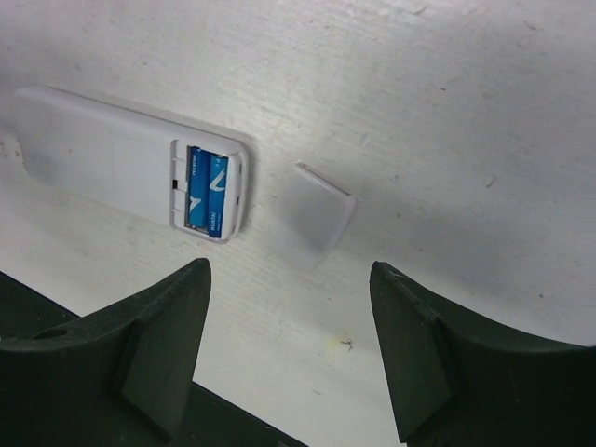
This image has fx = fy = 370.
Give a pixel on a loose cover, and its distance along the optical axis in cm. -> (317, 217), 18.2 cm
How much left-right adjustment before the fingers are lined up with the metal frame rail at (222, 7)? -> I don't see the metal frame rail anywhere in the frame.
